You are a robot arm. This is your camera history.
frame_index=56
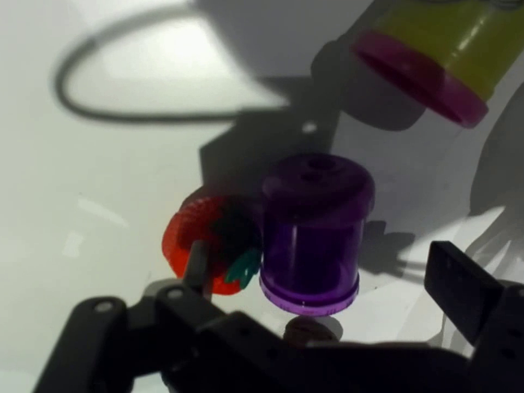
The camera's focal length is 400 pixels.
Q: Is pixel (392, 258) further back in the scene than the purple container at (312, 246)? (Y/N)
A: Y
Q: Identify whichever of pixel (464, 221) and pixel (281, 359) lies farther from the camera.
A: pixel (464, 221)
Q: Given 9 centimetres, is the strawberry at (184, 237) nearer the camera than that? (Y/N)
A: N
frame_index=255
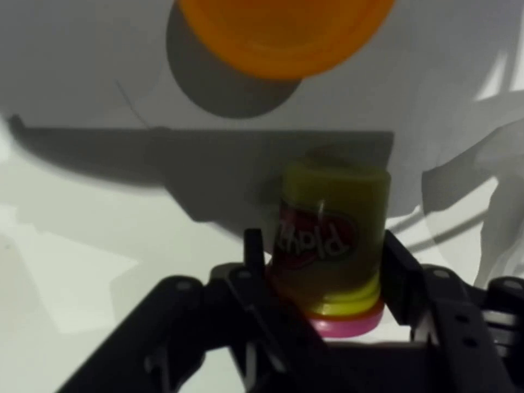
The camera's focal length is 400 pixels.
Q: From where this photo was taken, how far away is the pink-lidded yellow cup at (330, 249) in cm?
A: ~14.0 centimetres
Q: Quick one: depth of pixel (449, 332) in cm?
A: ~9.3 centimetres
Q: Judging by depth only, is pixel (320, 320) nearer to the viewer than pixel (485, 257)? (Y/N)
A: Y
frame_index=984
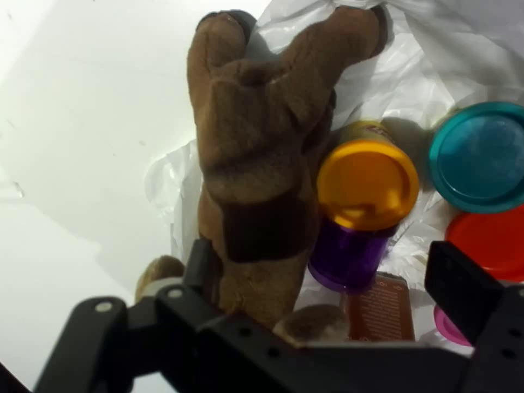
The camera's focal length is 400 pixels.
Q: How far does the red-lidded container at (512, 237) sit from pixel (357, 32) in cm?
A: ~12.8 centimetres
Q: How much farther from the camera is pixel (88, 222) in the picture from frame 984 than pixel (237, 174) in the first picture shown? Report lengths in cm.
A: 15.3 centimetres
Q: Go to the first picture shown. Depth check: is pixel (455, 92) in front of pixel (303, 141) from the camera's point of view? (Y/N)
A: Y
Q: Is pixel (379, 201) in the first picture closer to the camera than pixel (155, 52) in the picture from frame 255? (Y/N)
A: N
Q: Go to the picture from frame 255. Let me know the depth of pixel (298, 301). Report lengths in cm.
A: ~14.3 centimetres
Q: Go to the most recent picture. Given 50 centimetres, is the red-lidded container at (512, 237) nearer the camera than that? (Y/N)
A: Y
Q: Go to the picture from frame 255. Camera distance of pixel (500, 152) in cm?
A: ~17.5 centimetres
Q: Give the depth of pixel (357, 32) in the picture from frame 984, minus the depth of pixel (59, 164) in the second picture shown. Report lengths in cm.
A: 2.9 centimetres
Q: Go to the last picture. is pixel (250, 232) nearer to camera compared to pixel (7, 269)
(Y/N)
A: Y
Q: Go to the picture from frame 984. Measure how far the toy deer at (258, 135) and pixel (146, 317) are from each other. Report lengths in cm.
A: ~9.1 centimetres
